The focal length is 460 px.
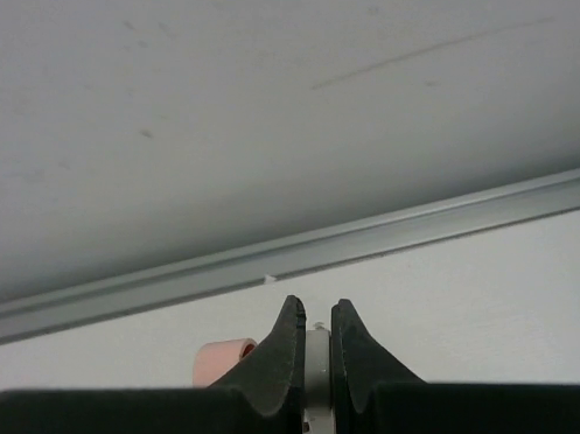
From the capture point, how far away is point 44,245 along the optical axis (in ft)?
1.502

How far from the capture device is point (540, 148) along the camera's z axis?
41.7 centimetres

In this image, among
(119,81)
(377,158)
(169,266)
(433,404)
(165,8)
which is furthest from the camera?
(169,266)

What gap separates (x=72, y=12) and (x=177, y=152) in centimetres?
12.4

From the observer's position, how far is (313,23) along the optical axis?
0.297 m

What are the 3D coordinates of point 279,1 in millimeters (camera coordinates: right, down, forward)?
(-6, -130, 284)

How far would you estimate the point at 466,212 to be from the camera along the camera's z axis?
1.420 feet

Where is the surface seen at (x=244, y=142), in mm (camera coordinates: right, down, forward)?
(-36, -59, 375)

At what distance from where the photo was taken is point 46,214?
16.58 inches

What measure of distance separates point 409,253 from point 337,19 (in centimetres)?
20.8

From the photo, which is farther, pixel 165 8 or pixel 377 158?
pixel 377 158

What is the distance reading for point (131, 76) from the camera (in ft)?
1.041

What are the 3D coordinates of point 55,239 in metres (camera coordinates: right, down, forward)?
(-0.223, 0.022, 0.453)

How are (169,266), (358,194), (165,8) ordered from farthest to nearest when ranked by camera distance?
1. (169,266)
2. (358,194)
3. (165,8)

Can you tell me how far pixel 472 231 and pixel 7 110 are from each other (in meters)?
0.382

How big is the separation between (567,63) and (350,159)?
0.185 m

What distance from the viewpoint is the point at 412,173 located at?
0.426m

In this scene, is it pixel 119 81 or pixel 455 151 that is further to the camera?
pixel 455 151

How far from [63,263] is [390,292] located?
1.090 ft

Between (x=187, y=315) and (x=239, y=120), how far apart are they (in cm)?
18.6

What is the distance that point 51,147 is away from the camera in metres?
0.360

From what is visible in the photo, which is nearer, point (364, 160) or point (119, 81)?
point (119, 81)

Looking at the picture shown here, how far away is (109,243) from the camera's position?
466 millimetres
